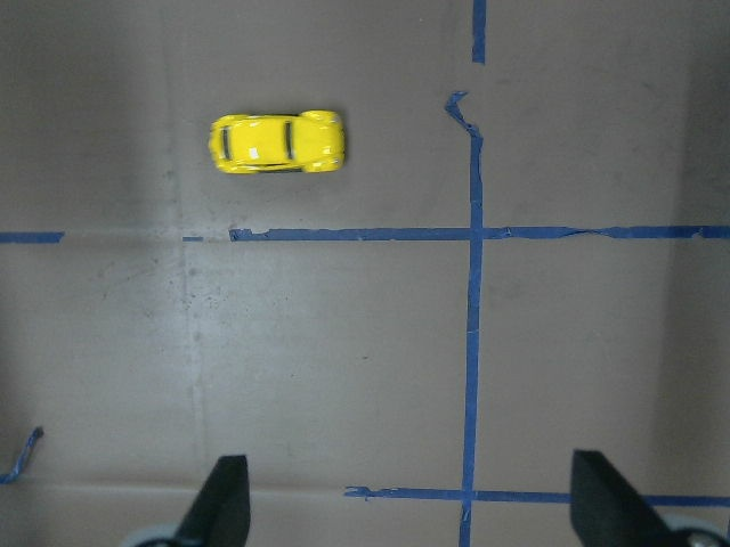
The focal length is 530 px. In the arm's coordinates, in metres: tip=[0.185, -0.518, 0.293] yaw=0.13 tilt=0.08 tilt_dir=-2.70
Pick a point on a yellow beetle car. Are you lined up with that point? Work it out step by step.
Yellow beetle car: pixel (246, 145)
Where the gripper would land: (409, 300)
Error right in the image ≈ -0.129 m
Error up in the image ≈ 0.131 m
Image right, in the arm's axes = (cos(yaw), sin(yaw)) = (cos(0.13), sin(0.13)) = (0.992, 0.130)
Image up, in the arm's axes = (-sin(yaw), cos(yaw)) = (-0.130, 0.992)
Move = error right × image right + error up × image up = -0.129 × (0.992, 0.130) + 0.131 × (-0.130, 0.992) = (-0.145, 0.113) m
Goal = tip + move = (0.185, -0.518) + (-0.145, 0.113) = (0.040, -0.405) m
Length of the move = √((-0.145)² + 0.113²) = 0.184 m
Lined up (within 0.02 m)? 0.184 ≥ 0.02, so no
